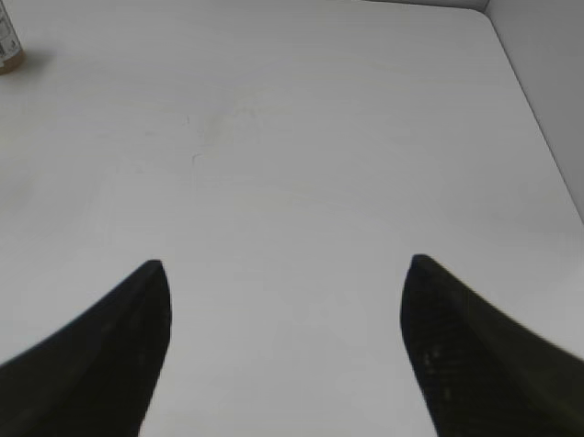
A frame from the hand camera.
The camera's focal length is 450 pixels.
**Tell me the distance from the viewpoint to point x=565, y=270. (in millimeters) No need to be exact. Digits only.**
375

**distance from camera to point x=20, y=21? (in millimeters) No need to be exact. Digits only.**
523

**Determine the distance from point x=129, y=29 to point x=553, y=243. (in millimeters) No need to be exact. Digits only.**
501

**How far does the camera sit from point x=48, y=171? (in millimeters) No need to be exact. Digits only.**
400

**Of the two, point x=463, y=198 and point x=129, y=29, which is closest to the camera?**
point x=463, y=198

**Camera distance of point x=553, y=243? (in millimeters) No need to be exact. Digits only.**
390

**distance camera point x=434, y=34
(in millimeters) No need to be exact. Digits only.**
566

